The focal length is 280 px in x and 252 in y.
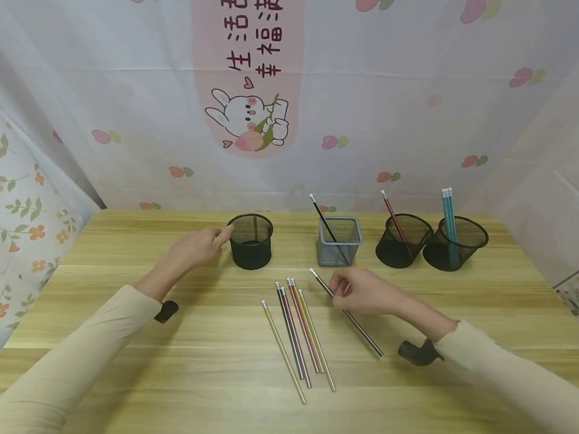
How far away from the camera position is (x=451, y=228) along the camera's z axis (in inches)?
22.80

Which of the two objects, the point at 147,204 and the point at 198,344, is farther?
the point at 147,204

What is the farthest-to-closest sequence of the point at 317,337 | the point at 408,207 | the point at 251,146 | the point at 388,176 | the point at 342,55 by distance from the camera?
the point at 408,207 → the point at 388,176 → the point at 251,146 → the point at 317,337 → the point at 342,55

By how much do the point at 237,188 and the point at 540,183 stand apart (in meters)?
0.665

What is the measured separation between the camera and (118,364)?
43.5 centimetres

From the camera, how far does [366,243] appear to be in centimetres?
65.2

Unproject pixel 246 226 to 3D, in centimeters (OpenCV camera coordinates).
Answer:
(-8.8, 2.2, 58.4)

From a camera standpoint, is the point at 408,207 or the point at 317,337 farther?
the point at 408,207

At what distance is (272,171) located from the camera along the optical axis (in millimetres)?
611

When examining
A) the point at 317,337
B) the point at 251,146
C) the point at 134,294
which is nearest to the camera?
the point at 134,294

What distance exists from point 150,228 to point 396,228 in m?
0.540

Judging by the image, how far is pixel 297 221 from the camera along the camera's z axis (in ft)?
2.256

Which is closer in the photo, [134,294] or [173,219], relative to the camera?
[134,294]

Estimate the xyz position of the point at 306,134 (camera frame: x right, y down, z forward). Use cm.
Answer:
(3.2, -17.4, 54.0)

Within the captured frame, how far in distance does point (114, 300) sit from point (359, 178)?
1.684 feet

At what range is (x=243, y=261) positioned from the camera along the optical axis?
1.939 feet

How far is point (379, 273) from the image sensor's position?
1.933ft

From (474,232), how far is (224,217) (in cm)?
53.6

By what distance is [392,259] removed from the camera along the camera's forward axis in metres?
0.601

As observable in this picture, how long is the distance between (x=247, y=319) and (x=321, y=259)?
200mm

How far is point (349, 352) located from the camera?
1.538 feet

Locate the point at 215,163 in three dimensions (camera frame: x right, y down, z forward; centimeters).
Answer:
(-15.2, -12.1, 58.2)

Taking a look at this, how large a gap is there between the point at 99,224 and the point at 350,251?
1.888 ft
